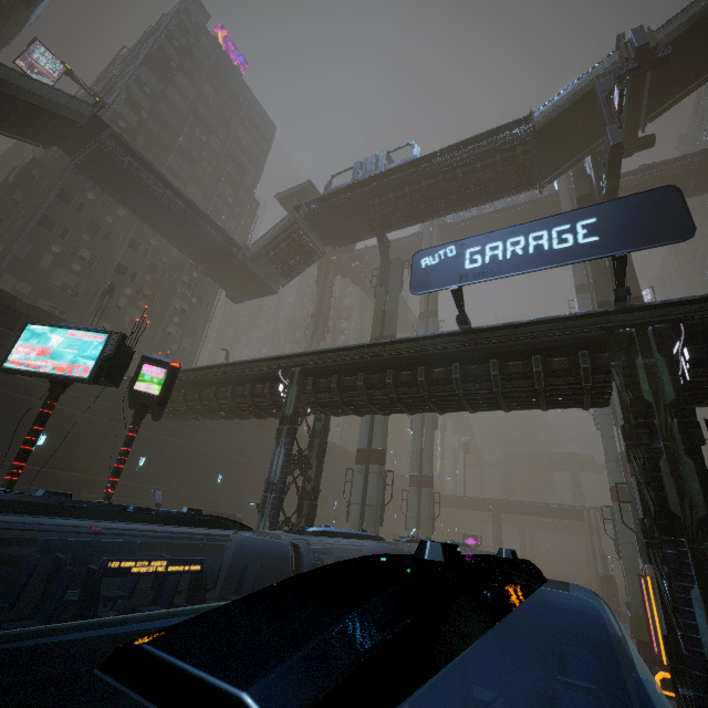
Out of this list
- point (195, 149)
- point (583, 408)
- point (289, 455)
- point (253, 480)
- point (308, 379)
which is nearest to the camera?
point (583, 408)

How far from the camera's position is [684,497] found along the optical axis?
35.8ft

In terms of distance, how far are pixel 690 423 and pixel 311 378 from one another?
13005mm

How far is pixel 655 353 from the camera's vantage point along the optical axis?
10.8m

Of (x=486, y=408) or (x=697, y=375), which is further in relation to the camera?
(x=486, y=408)

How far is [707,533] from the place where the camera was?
8.55 metres

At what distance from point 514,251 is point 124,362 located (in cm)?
1251

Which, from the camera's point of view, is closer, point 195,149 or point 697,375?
point 697,375

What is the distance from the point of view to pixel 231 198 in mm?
45719

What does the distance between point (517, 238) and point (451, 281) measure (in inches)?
95.8

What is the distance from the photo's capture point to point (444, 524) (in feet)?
248

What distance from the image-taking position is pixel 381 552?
52.8ft

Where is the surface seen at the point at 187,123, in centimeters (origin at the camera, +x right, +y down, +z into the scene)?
(-1928, -2671, 4100)

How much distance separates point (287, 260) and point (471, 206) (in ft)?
54.4

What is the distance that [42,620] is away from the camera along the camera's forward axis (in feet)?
16.5

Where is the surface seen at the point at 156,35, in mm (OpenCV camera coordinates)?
(-22278, -35881, 39938)

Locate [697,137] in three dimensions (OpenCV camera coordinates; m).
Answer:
(68.16, -42.92, 70.25)

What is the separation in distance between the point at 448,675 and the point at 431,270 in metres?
11.3

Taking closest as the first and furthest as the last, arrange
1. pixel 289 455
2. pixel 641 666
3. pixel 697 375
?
pixel 697 375 < pixel 289 455 < pixel 641 666

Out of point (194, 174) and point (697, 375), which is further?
point (194, 174)

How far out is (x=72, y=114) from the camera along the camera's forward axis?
22.6m

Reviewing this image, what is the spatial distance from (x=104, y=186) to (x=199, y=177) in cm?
1847

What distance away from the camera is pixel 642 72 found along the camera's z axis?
20.0 metres
